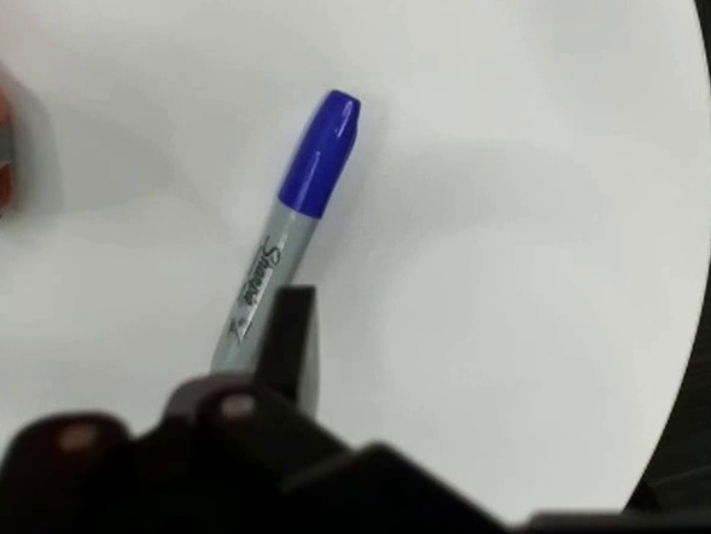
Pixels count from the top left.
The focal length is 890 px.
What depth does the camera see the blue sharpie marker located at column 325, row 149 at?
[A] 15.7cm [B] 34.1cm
B
